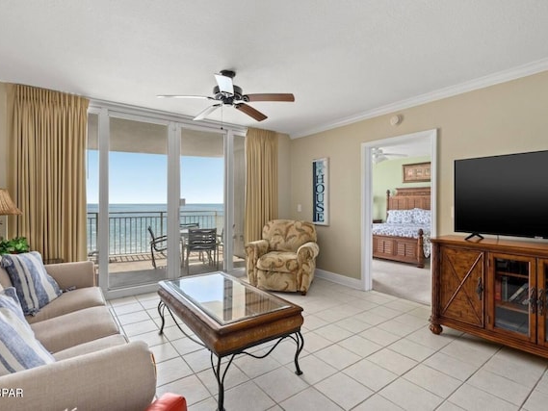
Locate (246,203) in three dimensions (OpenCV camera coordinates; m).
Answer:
(-0.48, -0.03, 4.73)

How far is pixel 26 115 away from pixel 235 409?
3.50 m

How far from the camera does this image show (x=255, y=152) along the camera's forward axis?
483cm

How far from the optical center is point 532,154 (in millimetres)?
2432

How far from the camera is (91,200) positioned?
11.4ft

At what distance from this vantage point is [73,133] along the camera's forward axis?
10.6 ft

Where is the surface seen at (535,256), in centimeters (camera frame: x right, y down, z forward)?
(201, 39, 226)

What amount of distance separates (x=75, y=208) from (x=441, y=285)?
4012 millimetres

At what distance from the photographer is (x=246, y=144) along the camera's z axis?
15.5 feet

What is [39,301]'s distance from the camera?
6.82 feet

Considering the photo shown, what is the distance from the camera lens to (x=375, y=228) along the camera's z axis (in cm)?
628

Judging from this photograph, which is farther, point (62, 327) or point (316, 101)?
point (316, 101)

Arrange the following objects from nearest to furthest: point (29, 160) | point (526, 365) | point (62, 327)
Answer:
point (62, 327) → point (526, 365) → point (29, 160)

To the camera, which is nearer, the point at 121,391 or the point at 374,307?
the point at 121,391

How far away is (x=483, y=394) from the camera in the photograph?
193cm

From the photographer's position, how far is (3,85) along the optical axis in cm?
285

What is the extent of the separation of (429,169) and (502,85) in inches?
177

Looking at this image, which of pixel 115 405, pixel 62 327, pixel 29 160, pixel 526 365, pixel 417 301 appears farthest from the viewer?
pixel 417 301

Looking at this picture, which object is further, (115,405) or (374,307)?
(374,307)

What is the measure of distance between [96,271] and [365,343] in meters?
3.24

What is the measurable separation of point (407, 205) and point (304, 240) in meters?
4.18

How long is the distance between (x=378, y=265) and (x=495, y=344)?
312cm

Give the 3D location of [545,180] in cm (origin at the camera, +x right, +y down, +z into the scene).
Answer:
(217, -20, 237)
